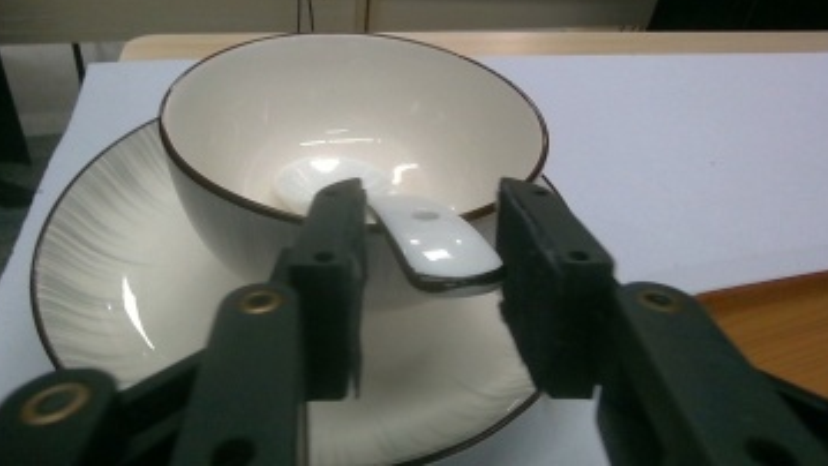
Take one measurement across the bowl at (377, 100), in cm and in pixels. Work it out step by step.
Actual size ≈ 11.1 cm
Edge pixels: (172, 175), (538, 112)
Size in pixels = √((538 − 172)² + (175 − 112)²) = 371 px
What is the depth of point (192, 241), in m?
0.192
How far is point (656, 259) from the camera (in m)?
0.217
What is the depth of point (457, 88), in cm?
18.8
